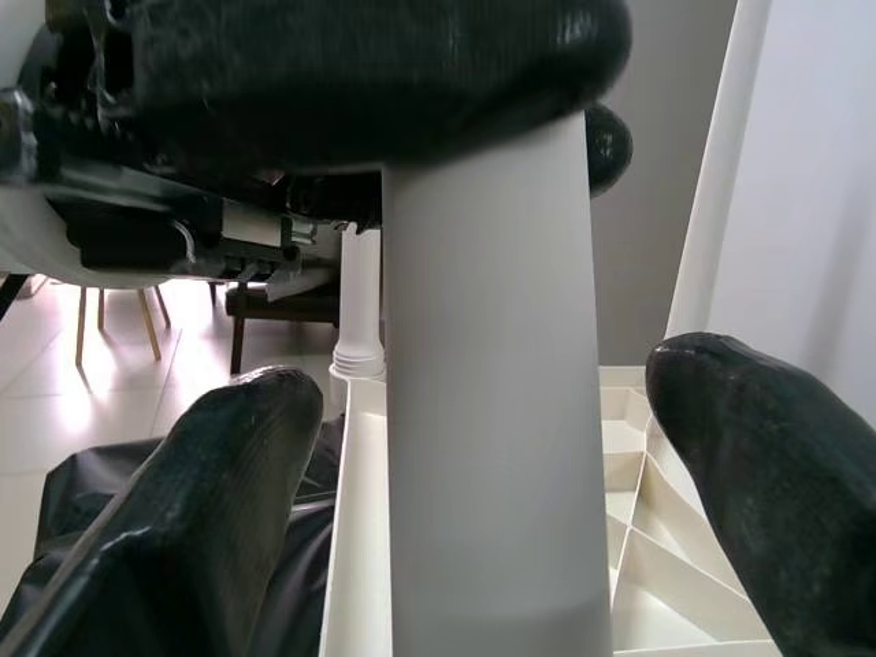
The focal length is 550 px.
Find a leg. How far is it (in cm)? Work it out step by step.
Position in the image: (497, 493)
Opposite edges: (388, 396), (597, 386)
Size in the image = sqrt((597 - 388)**2 + (396 - 386)**2) = 209 px
True size ~ 3.4 cm
Distance = focal length * true size / size in the image = 550 * 3.4 / 209 = 8.9 cm
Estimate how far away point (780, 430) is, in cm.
6.8
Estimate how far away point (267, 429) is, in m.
0.08
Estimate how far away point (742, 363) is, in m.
0.08
